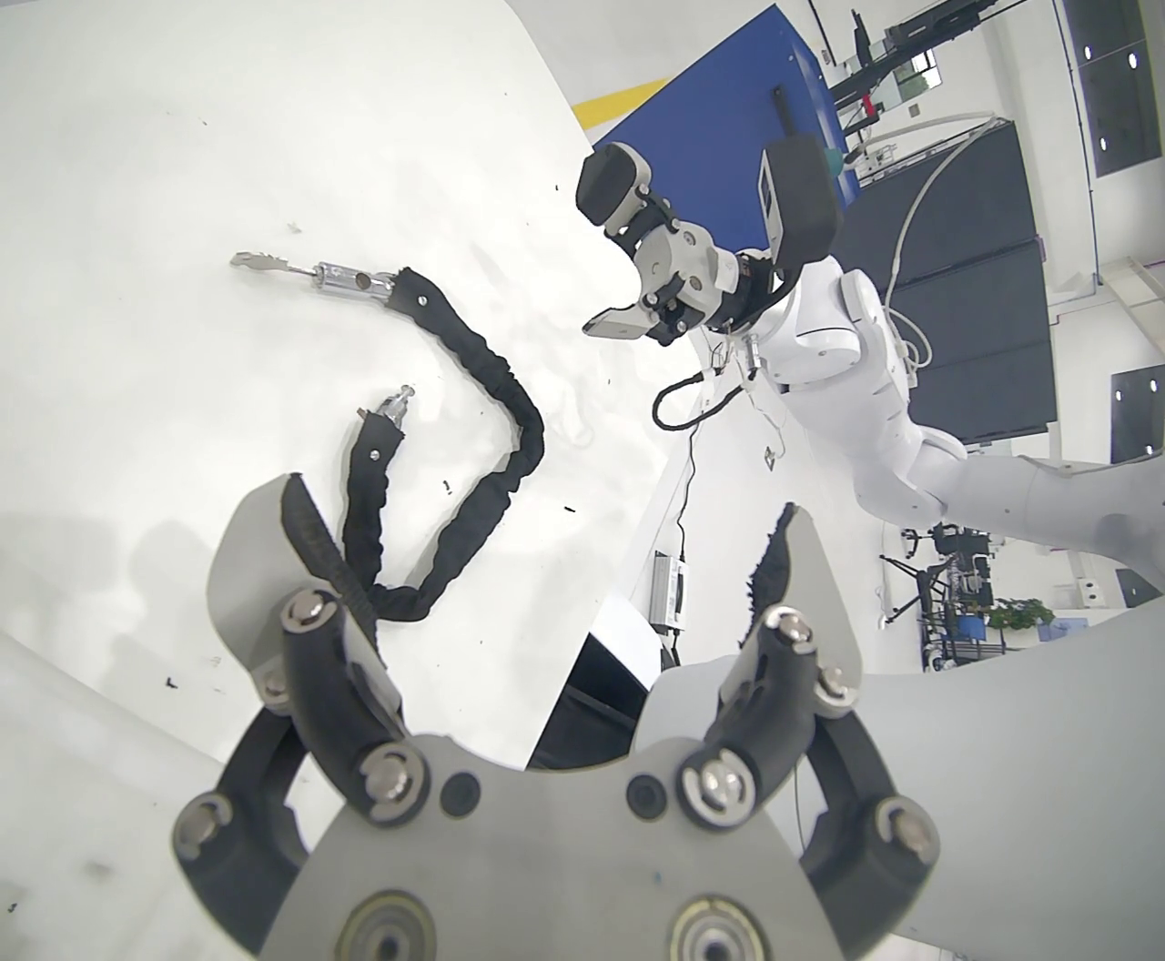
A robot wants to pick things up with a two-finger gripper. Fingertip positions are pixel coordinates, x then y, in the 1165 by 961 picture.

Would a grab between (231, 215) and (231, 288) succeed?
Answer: No

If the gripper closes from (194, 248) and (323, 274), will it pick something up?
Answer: No

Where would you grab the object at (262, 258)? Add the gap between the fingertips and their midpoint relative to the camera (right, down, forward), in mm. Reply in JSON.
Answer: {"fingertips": [[225, 252], [299, 270]], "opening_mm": 43, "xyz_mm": [-189, -146, 270]}

